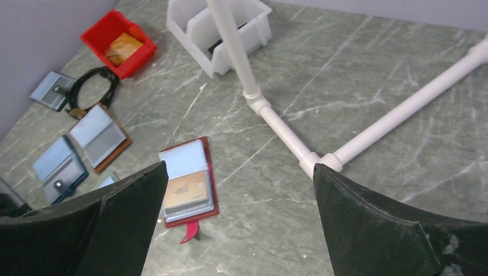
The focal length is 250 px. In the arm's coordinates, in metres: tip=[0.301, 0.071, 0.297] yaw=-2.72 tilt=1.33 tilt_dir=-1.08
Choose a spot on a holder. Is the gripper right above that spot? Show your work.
Holder: at (187, 185)
Where the gripper would land: (294, 224)
Gap right in the picture ≈ -0.189 m
Gap up in the picture ≈ 0.073 m
Picture right, in the arm's axes = (cos(yaw), sin(yaw)) = (cos(-2.72), sin(-2.72)) = (-0.912, -0.409)
Picture up, in the arm's axes = (-sin(yaw), cos(yaw)) = (0.409, -0.912)
Move = gap right × picture right + gap up × picture up = -0.189 × (-0.912, -0.409) + 0.073 × (0.409, -0.912) = (0.202, 0.011) m
Goal = tip + move = (0.301, 0.071) + (0.202, 0.011) = (0.503, 0.082) m
Distance to move = √(0.202² + 0.011²) = 0.202 m
Lined up (within 0.02 m)? 0.202 ≥ 0.02, so no
